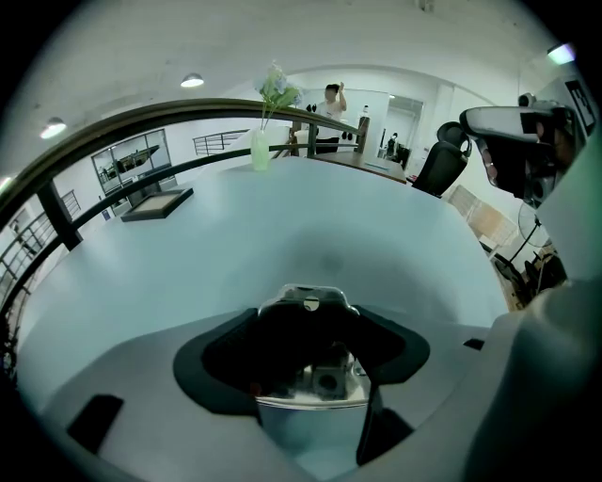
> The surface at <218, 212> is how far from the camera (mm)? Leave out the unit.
219
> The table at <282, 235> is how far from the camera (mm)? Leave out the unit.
179
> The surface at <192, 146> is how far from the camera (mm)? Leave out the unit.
3756
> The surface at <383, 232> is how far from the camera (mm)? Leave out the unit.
196
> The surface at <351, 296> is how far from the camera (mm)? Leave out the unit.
117
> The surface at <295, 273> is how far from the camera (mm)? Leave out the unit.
134
